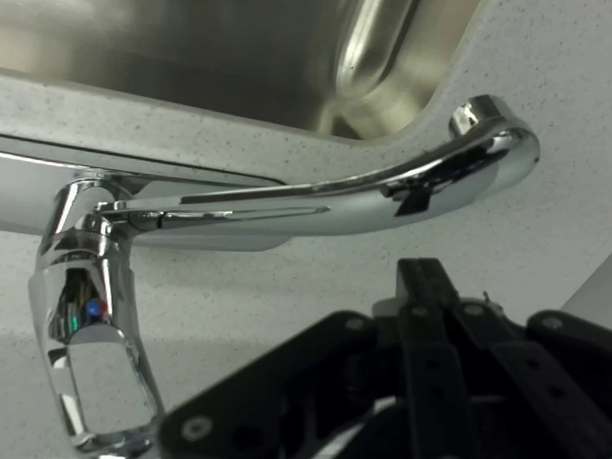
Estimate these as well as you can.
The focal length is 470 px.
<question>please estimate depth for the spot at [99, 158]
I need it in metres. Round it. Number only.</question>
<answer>0.28</answer>
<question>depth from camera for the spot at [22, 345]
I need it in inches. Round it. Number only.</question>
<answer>14</answer>
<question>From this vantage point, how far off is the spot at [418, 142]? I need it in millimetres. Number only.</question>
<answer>318</answer>
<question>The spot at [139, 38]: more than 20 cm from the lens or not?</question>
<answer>Yes.</answer>
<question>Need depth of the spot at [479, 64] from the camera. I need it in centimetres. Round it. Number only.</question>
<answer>29</answer>
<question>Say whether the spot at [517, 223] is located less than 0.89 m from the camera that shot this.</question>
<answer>Yes.</answer>
